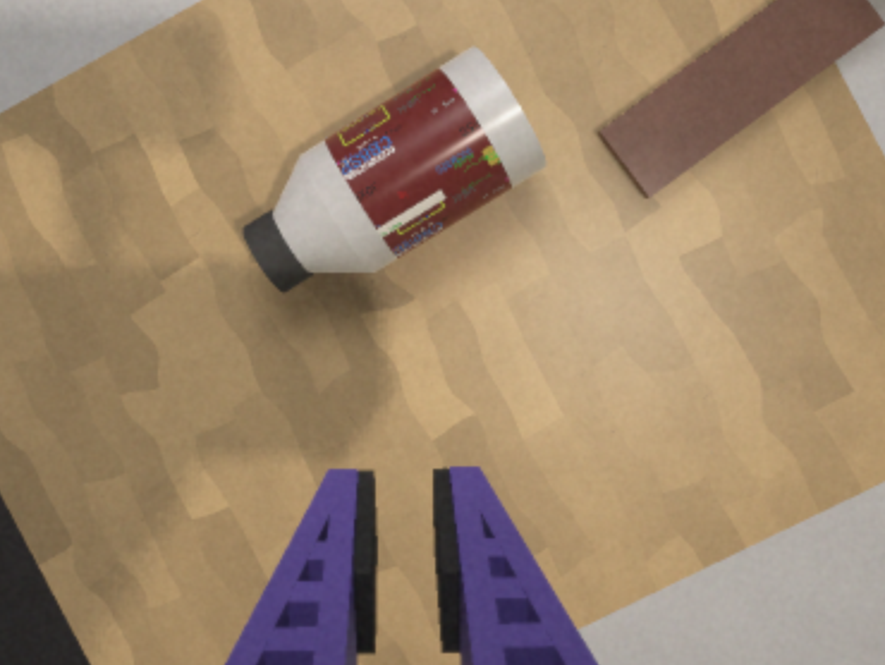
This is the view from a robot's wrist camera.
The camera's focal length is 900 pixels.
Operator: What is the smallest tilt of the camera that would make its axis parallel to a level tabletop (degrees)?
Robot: 83°.
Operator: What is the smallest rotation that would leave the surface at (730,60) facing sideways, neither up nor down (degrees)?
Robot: 90°.
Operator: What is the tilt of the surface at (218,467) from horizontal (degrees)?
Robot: 0°.
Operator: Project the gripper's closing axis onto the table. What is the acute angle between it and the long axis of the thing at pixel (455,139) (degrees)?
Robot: 30°.
